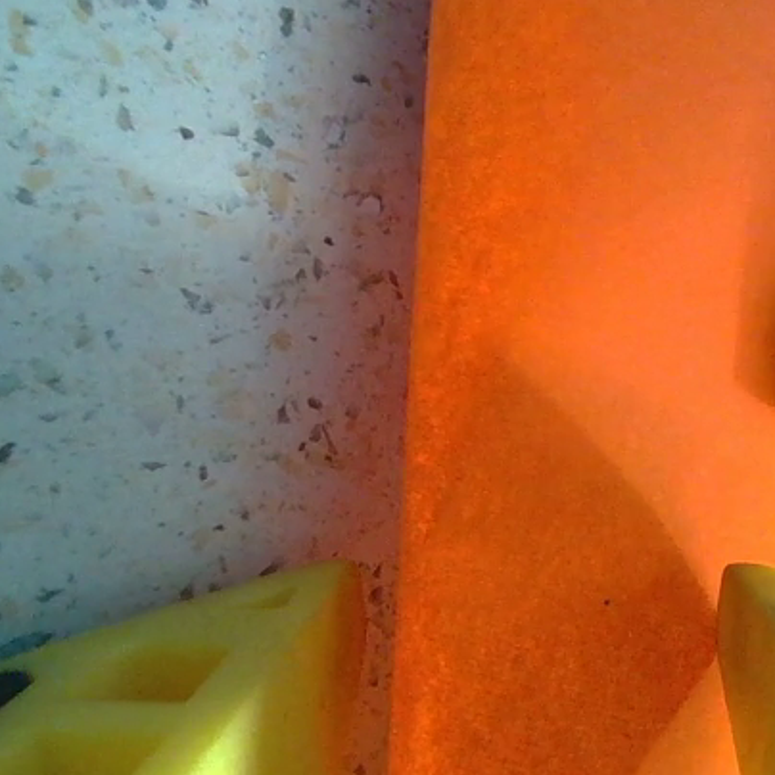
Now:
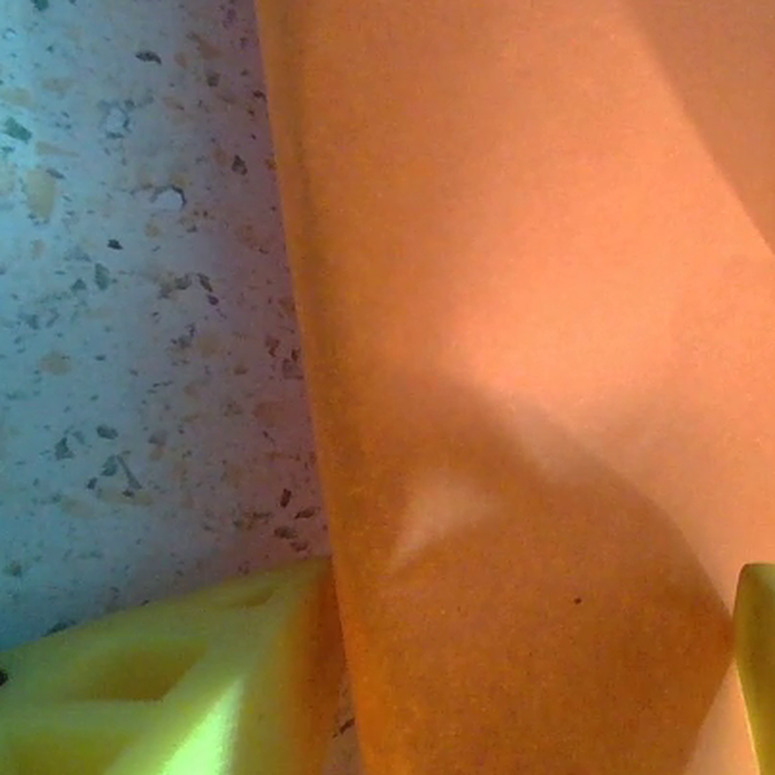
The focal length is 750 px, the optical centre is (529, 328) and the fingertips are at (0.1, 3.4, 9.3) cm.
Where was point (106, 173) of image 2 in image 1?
[325, 179]
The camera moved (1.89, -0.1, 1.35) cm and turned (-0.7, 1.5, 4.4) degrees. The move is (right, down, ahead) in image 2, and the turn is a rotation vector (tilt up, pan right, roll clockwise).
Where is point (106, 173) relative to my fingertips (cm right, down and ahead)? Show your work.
In image 1: (325, 179)
Lens distortion: small
Corrected for the turn = (325, 179) rotated by (0.7, -1.5, -4.4) degrees = (292, 185)
Shift in x = 292 − 106 = 186 px
Pixels from centre = 292 − 529 = -237 px
Depth = (focal length × move right − pixels from centre × move ahead) ÷ shift = (750 × 1.89 − (-237) × 1.35) ÷ 186 = (1417.5 − (-319.95)) ÷ 186 = 1737.45 ÷ 186 = 9.3 cm
Right of the camera = (x − centre x) × depth ÷ focal length = (106 − 529) × 9.3 ÷ 750 = -5.2 cm
Down from the camera = (y − centre y) × depth ÷ focal length = (173 − 328) × 9.3 ÷ 750 = -1.9 cm
From the fingertips = (right, down, depth) − fingertips = (-5.2, -1.9, 9.3) − (0.1, 3.4, 9.3) = (-5.3, -5.3, 0.0) cm
Would the fingertips close on that exact spot? no
